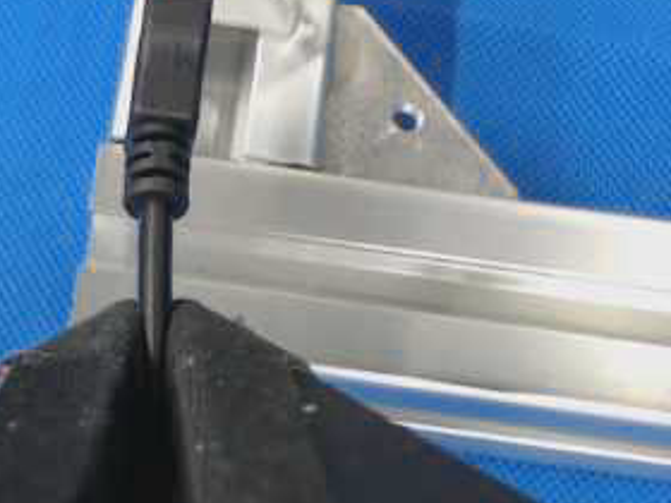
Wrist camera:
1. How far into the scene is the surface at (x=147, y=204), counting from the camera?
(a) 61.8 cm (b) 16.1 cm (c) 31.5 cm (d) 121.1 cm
b
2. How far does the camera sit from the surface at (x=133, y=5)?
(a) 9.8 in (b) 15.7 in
a
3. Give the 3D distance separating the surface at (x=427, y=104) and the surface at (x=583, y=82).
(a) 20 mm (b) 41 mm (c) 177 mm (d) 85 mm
b
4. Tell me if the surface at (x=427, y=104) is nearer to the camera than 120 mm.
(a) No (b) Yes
a
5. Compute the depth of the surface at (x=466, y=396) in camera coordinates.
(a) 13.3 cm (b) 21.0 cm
b
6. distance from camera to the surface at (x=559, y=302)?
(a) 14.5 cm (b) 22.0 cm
b
